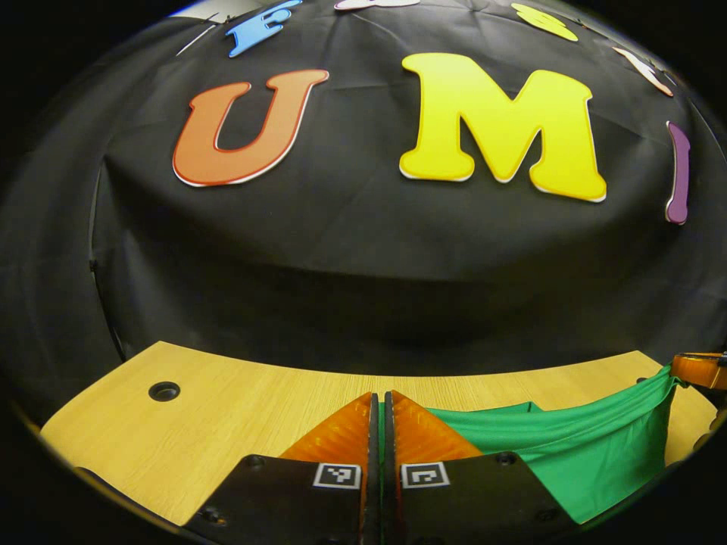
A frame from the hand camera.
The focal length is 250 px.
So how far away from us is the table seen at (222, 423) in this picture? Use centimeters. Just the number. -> 21.2
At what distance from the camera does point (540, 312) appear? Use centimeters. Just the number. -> 30.8
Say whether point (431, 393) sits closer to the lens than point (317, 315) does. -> yes
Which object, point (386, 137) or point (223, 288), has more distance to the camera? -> point (223, 288)
